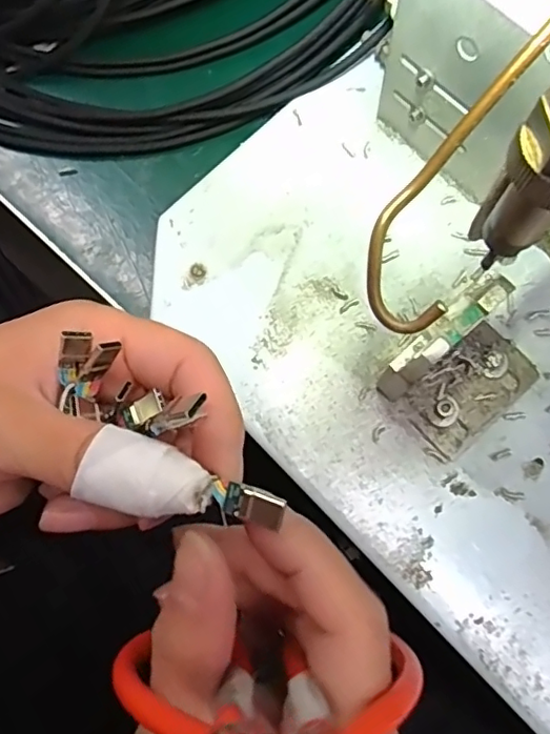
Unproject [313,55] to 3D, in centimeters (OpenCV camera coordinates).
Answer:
(1.8, -14.0, 26.9)

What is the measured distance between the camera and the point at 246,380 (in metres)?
0.238

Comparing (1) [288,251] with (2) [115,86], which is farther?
(2) [115,86]

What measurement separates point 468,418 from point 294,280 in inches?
3.45

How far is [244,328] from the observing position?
0.242 metres

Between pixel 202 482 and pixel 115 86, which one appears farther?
pixel 115 86

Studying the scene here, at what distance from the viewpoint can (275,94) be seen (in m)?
0.270

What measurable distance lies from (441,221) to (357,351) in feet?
0.218

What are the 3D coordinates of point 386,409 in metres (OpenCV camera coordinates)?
(0.043, 0.016, 0.232)

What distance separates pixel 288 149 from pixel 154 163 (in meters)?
0.064

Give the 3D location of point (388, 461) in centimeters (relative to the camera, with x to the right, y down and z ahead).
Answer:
(4.3, 3.6, 22.8)

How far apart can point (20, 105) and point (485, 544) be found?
0.922 ft

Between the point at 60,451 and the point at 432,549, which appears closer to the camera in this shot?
the point at 60,451

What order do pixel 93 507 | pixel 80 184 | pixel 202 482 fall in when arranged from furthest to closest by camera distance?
pixel 80 184 > pixel 93 507 > pixel 202 482

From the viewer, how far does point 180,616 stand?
143mm

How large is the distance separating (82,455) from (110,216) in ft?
0.513

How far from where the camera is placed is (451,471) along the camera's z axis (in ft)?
0.744

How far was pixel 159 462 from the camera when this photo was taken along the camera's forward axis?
148 millimetres

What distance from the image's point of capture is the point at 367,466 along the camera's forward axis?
0.749ft

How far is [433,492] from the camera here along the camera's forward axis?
22.5cm

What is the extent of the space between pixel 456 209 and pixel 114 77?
171 mm

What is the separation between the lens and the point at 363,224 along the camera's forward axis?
0.251 metres

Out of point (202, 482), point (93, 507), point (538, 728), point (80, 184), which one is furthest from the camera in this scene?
point (80, 184)
